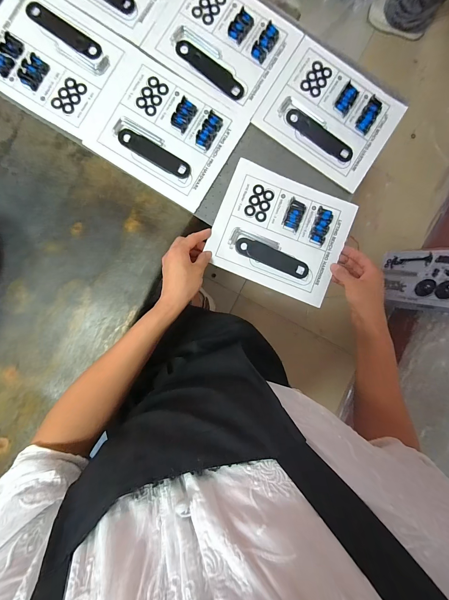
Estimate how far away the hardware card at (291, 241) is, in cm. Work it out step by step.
Endpoints: (219, 209), (338, 258)
Real size ≈ 22.7 cm
Size in the image = √((338 − 219)² + (258 − 209)²) = 129 px
Focal length ≈ 270 px
Depth = focal length × real size ÷ size in the image = 270 × 22.7 ÷ 129 = 47.5 cm
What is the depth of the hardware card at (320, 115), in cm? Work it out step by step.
Endpoints: (277, 78), (381, 151)
Real size ≈ 22.8 cm
Size in the image = √((381 − 277)² + (151 − 78)²) = 127 px
Depth = focal length × real size ÷ size in the image = 270 × 22.8 ÷ 127 = 48.5 cm
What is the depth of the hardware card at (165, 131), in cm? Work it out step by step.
Endpoints: (101, 93), (222, 168)
Real size ≈ 24.3 cm
Size in the image = √((222 − 101)² + (168 − 93)²) = 142 px
Depth = focal length × real size ÷ size in the image = 270 × 24.3 ÷ 142 = 46.2 cm
